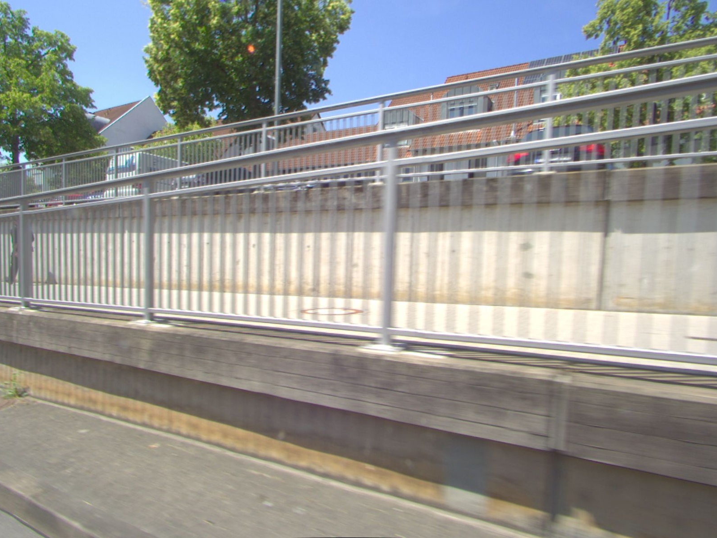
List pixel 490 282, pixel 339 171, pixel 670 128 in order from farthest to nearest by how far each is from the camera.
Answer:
pixel 490 282, pixel 339 171, pixel 670 128

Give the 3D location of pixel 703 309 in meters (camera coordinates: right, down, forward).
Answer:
(3.67, 0.42, 4.78)

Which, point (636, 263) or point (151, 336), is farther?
point (636, 263)

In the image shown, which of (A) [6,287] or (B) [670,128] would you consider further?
(A) [6,287]

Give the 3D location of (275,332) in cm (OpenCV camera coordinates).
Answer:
(-68, 50, 356)

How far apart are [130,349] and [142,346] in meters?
0.17

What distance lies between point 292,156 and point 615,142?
6.23ft

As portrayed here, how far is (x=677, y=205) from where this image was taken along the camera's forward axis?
488 cm

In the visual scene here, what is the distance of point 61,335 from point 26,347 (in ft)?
3.37

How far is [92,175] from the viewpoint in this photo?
1089 centimetres

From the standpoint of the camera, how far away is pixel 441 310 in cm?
552

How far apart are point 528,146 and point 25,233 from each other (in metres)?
5.62

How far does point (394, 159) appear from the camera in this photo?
8.70ft

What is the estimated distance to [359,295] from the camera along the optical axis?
6.93 metres

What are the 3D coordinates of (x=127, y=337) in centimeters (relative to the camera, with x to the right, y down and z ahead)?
(-203, 58, 380)

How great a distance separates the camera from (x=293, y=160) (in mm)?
3111

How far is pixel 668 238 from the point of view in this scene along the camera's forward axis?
16.2 feet

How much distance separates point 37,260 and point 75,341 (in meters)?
1.43

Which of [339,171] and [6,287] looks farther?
[6,287]

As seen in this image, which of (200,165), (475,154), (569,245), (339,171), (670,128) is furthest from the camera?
(569,245)

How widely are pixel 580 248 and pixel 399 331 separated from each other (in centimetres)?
361

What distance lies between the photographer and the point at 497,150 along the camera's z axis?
2.35 metres

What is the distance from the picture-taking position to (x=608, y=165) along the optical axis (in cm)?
528
